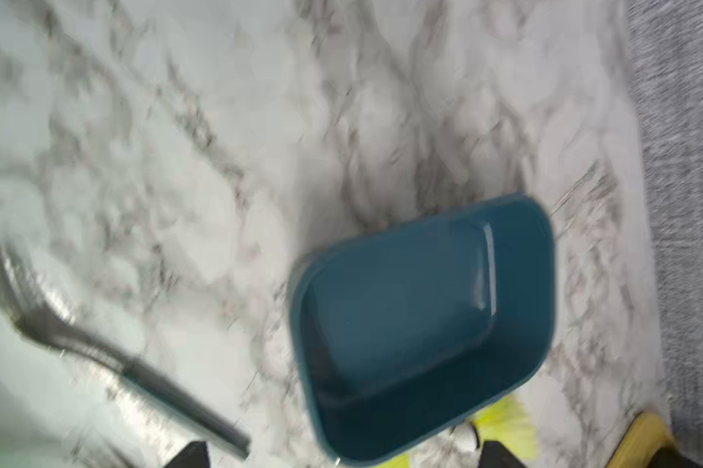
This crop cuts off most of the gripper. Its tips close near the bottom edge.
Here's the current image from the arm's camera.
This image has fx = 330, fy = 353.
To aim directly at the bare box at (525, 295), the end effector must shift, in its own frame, down.
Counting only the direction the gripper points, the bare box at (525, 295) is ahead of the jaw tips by 8.4 in.
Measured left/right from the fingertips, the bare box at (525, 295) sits 7.2 in to the right.
